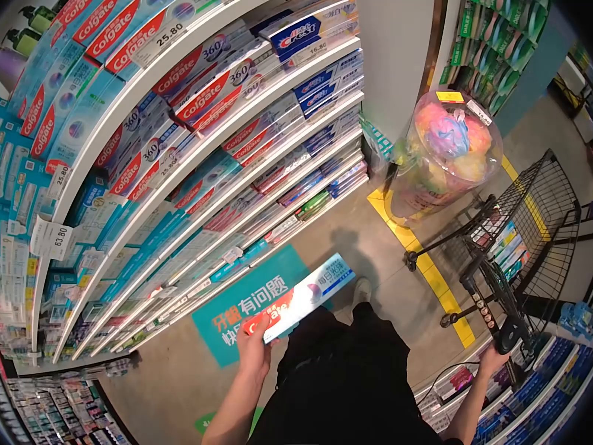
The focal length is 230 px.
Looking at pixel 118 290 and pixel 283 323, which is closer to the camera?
pixel 283 323

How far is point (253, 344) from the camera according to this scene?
1.180 feet

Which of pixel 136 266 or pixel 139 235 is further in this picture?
pixel 136 266

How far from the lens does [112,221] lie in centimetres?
44.9

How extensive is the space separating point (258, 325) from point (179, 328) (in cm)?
166.6

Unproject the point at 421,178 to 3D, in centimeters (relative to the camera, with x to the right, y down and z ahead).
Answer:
(39.4, -13.6, 63.3)

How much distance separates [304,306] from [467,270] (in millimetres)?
419

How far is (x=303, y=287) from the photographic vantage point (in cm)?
40.4

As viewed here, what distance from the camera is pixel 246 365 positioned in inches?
13.36

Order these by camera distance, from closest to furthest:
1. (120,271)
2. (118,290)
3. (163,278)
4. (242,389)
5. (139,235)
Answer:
(242,389) < (139,235) < (120,271) < (118,290) < (163,278)

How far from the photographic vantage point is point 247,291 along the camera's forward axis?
153.9 centimetres

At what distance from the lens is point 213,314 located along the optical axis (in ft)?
5.042

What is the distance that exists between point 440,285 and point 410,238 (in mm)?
374

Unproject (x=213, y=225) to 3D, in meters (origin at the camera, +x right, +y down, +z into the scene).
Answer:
(-0.301, 0.011, 0.794)

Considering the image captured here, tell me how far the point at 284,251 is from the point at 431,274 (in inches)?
38.58

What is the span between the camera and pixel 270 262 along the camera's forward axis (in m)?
1.534

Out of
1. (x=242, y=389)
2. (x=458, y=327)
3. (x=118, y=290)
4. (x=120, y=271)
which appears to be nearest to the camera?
(x=242, y=389)

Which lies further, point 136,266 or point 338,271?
point 136,266

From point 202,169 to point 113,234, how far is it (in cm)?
31.9

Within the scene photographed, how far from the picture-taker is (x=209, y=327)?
156.1 centimetres

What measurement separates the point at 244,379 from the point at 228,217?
1.952ft

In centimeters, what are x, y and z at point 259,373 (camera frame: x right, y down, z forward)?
(-6.2, 27.4, 34.5)

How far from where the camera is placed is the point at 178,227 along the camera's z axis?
26.54 inches
